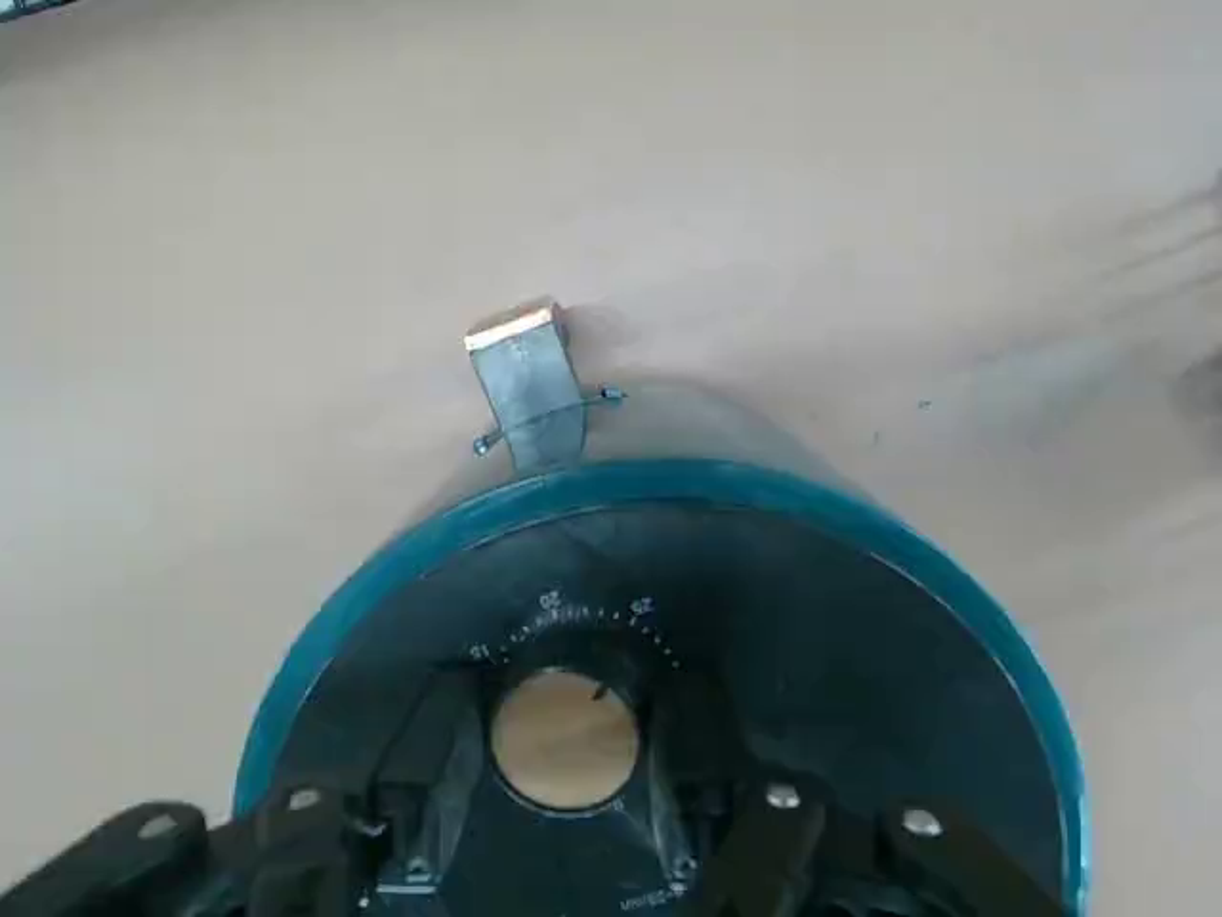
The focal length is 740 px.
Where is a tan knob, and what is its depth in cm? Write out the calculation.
Pixel: (562, 732)
Edges: (513, 688), (616, 791)
Size in the image = √((616 − 513)² + (791 − 688)²) = 146 px
True size ≈ 3.0 cm
Depth = focal length × true size / size in the image = 740 × 3.0 / 146 = 15.2 cm
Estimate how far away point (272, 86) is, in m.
0.397
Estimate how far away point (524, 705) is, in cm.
14.8
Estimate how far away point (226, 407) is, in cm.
42.5
